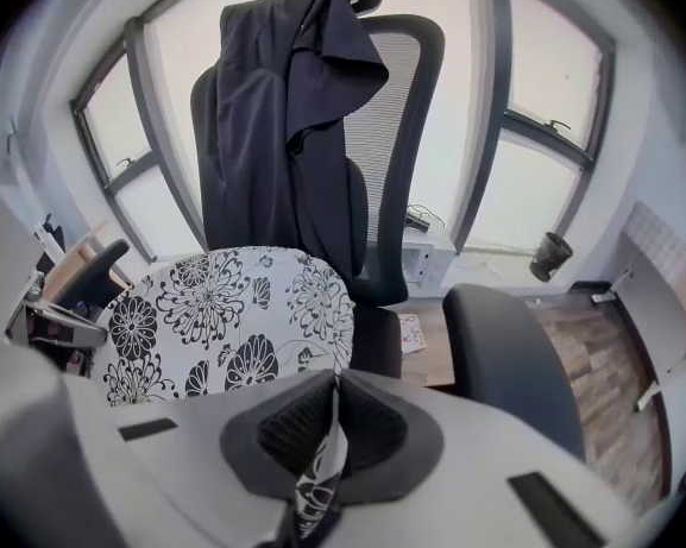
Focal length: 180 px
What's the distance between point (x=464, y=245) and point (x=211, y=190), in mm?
1114 millimeters or so.
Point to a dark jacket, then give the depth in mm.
(x=272, y=133), 227 millimeters
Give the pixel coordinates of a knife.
This image doesn't seem to have a knife in it.
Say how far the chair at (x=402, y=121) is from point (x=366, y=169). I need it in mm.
Around 87 millimeters.
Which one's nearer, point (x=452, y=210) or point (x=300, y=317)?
Point (x=300, y=317) is closer to the camera.
